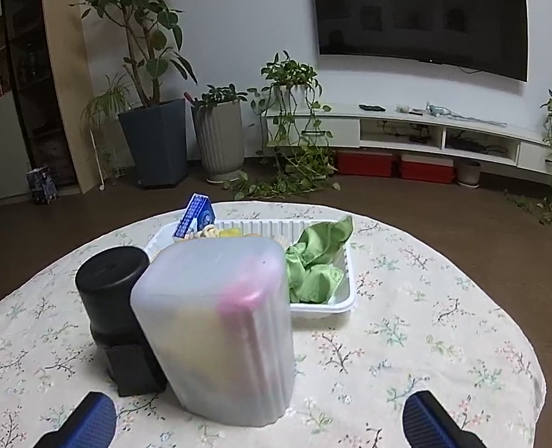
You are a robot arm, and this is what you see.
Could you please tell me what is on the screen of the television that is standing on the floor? The television is actually up against the wall above the white cabinet, not on the floor, and its screen is dark.
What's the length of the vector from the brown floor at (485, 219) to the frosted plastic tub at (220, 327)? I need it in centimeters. About 173 cm.
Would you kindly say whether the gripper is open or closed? It is open.
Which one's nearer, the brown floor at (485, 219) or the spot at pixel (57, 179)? the brown floor at (485, 219)
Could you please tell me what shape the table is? The table has a rounded shape with a curved edge.
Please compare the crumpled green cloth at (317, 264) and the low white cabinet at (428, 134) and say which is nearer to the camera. Closer: the crumpled green cloth
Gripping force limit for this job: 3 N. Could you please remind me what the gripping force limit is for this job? The gripping force limit for this job is 3 N.
